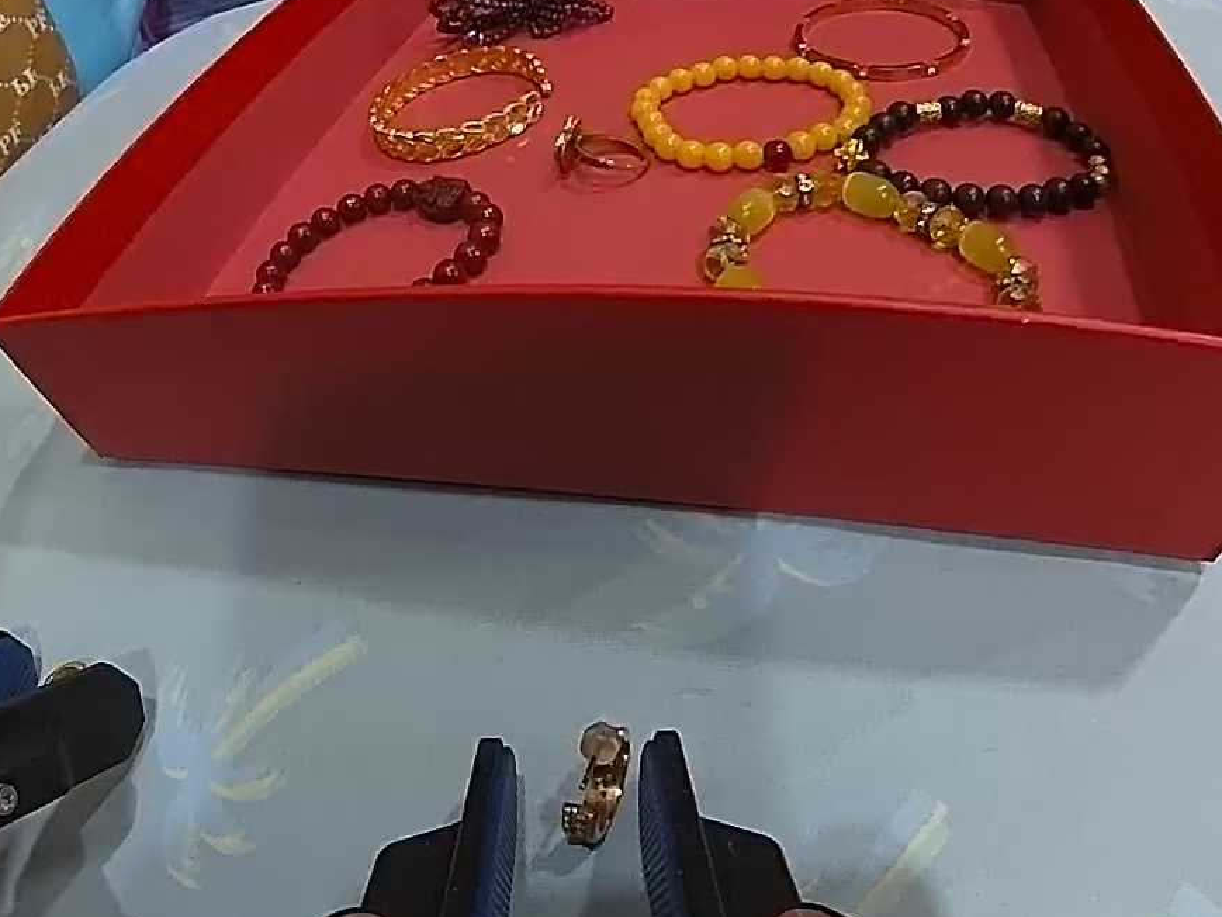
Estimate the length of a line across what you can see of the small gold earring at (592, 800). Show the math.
Physical span ≈ 1.9 cm
Edges: (580, 847), (614, 724)
Span in the image = sqrt((614 - 580)^2 + (847 - 724)^2) = 128 px
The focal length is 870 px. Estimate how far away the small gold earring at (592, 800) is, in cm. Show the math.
Depth = focal length * physical span / span in the image = 870 * 1.9 / 128 = 12.9 cm
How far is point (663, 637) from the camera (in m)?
0.140
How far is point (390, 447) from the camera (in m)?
0.155
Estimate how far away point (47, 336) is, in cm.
14.6
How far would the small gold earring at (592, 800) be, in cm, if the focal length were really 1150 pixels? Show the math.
Depth = focal length * physical span / span in the image = 1150 * 1.9 / 128 = 17.1 cm
